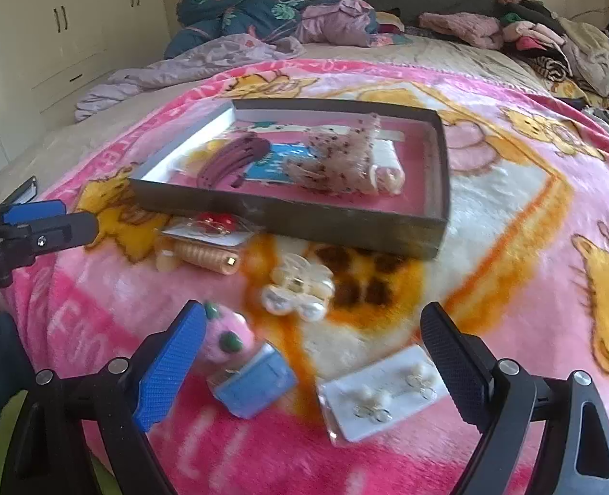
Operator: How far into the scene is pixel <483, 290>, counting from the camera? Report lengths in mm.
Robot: 181 mm
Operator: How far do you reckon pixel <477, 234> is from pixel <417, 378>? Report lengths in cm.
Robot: 14.0 cm
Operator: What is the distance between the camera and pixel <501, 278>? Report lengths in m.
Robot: 0.184 m
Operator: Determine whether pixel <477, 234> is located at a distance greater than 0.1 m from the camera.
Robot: Yep
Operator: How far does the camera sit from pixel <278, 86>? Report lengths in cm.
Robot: 55.1 cm
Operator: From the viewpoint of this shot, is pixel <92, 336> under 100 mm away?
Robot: Nope
